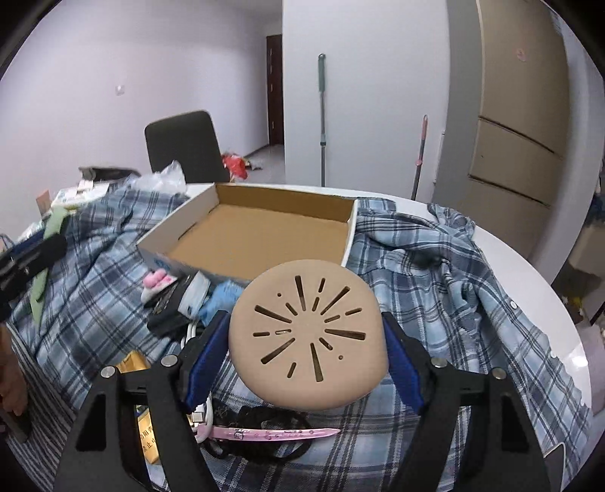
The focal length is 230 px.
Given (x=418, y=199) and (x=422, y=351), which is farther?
(x=418, y=199)

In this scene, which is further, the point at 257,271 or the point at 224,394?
the point at 257,271

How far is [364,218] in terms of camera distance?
0.326m

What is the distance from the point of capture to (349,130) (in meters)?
1.179

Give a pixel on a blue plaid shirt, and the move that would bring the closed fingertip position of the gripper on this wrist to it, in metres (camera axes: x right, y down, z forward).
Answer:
(435, 272), offset (0.159, -0.013, 0.115)

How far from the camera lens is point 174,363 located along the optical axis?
6.9 centimetres

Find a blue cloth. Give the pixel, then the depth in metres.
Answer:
[223,297], 0.164 metres

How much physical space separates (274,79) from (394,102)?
126.17 inches

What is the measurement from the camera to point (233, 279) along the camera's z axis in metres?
0.198

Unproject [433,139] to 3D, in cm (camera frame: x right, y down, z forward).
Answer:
(75.6, -64.6, 105.4)

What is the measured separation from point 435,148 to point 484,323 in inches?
50.56

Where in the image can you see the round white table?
(518, 277)

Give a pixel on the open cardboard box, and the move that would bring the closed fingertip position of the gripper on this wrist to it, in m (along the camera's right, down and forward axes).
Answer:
(261, 234), offset (-0.056, -0.061, 0.185)

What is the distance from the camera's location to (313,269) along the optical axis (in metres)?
0.123

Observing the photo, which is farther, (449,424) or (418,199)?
(418,199)

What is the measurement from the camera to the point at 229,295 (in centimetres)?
16.5

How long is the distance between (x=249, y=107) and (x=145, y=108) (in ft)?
6.527

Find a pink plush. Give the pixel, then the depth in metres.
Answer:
(156, 278), 0.207 metres

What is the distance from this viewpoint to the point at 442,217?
349 millimetres

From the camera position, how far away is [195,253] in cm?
28.4

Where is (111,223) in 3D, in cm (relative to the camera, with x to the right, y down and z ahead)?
(-34.7, -5.3, 31.7)

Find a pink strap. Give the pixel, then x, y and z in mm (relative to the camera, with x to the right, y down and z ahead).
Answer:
[280, 433], at (-12, 107, 106)

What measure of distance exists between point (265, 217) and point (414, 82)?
1.225 metres
